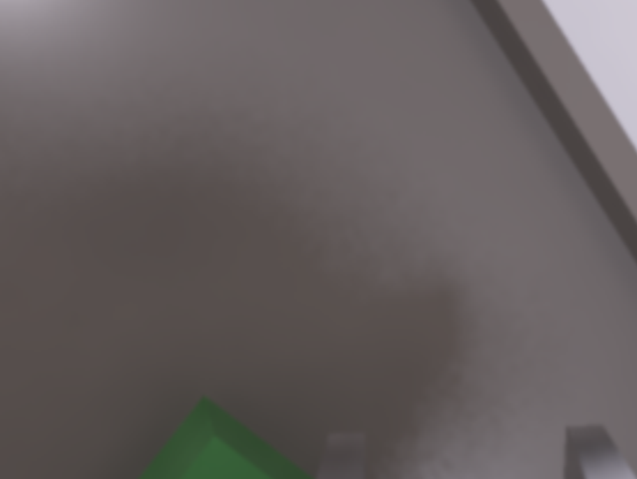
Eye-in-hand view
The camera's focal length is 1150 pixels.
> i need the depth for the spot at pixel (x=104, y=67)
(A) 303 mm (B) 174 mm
(B) 174 mm
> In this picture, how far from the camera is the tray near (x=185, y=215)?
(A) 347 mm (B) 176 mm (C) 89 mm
(B) 176 mm
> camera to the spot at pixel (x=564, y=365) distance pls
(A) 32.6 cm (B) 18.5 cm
(B) 18.5 cm
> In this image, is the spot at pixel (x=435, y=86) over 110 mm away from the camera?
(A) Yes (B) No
(A) Yes
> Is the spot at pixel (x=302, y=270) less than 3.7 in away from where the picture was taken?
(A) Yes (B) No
(B) No
